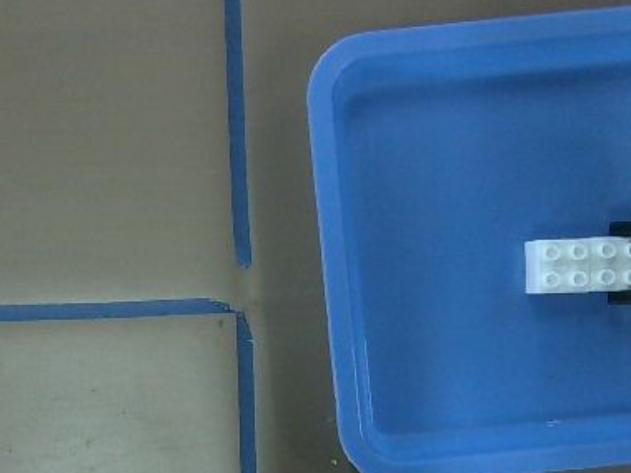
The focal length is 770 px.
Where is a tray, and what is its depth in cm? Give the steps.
Pixel: (468, 140)
Opposite edges: (536, 17), (577, 466)
Size in pixels = √((577 - 536)² + (466 - 17)²) = 451 px
Actual size ≈ 26.3 cm
Distance = focal length · actual size / size in pixels = 770 · 26.3 / 451 = 44.9 cm
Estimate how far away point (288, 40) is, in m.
0.477
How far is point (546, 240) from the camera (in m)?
0.464
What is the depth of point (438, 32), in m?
0.444
